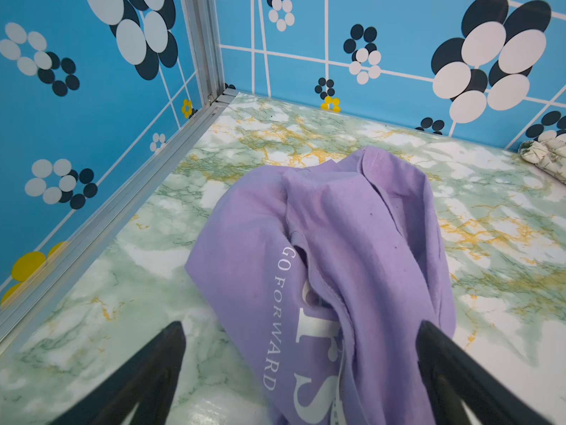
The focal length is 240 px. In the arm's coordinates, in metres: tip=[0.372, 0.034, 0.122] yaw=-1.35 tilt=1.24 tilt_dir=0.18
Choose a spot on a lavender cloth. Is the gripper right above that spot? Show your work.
Lavender cloth: at (316, 266)
Going straight down, the gripper lands at: (285, 371)
Offset right in the image ≈ 0.021 m
Offset up in the image ≈ 0.060 m
Image right, in the arm's axes = (cos(yaw), sin(yaw)) = (cos(-1.35), sin(-1.35)) = (0.219, -0.976)
Image up, in the arm's axes = (-sin(yaw), cos(yaw)) = (0.976, 0.219)
Move = offset right × image right + offset up × image up = 0.021 × (0.219, -0.976) + 0.060 × (0.976, 0.219) = (0.063, -0.007) m
Target = tip + move = (0.372, 0.034) + (0.063, -0.007) = (0.435, 0.027) m
Length of the move = √(0.063² + (-0.007)²) = 0.063 m
Lined up (within 0.02 m)? 0.063 ≥ 0.02, so no
